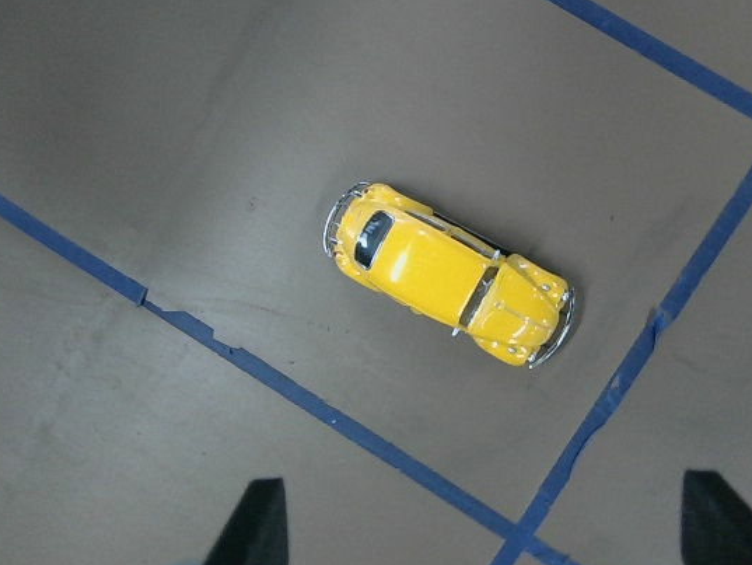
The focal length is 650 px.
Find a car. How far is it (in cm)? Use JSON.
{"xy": [450, 275], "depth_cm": 28.9}
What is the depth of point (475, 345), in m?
0.329
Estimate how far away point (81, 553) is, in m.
0.361
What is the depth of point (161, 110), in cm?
33.4
